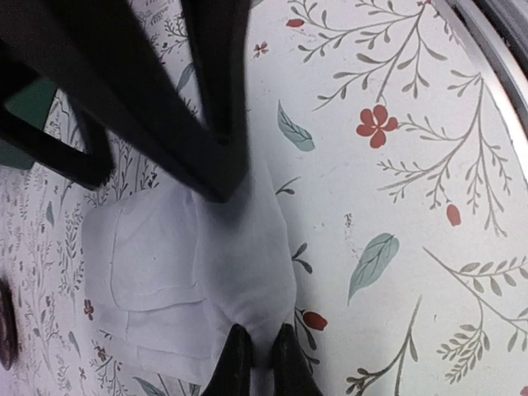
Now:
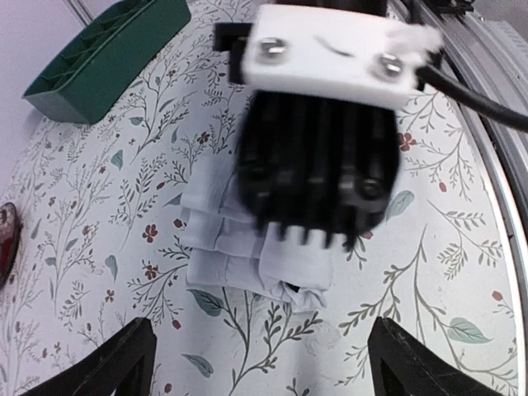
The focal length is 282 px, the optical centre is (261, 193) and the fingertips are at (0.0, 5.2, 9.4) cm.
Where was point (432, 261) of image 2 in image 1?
[427, 360]
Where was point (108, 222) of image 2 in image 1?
[58, 293]
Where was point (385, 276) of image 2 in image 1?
[349, 385]
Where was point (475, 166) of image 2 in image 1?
[513, 154]
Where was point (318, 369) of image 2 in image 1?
out of view
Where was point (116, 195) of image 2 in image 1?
[56, 260]
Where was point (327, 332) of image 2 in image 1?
out of view
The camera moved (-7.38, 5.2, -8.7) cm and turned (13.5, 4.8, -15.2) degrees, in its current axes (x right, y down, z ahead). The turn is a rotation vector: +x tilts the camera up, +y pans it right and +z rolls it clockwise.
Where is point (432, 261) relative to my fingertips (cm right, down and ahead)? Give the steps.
In image 1: (427, 360)
Lens distortion: too large to triangulate
Estimated depth ≈ 15.5 cm
Right of the camera ≈ 11.0 cm
Down from the camera ≈ 4.4 cm
Offset = (right, down, depth) − fingertips = (11.0, 4.4, 15.5) − (0.0, 5.2, 9.4) = (11.0, -0.8, 6.1) cm
Between the fingers? no
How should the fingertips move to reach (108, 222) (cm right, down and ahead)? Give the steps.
In image 1: (58, 293)
Lens distortion: too large to triangulate
Estimated depth ≈ 25.2 cm
Right of the camera ≈ -15.3 cm
Down from the camera ≈ 2.8 cm
Offset = (right, down, depth) − fingertips = (-15.3, 2.8, 25.2) − (0.0, 5.2, 9.4) = (-15.3, -2.4, 15.8) cm
Between the fingers? no
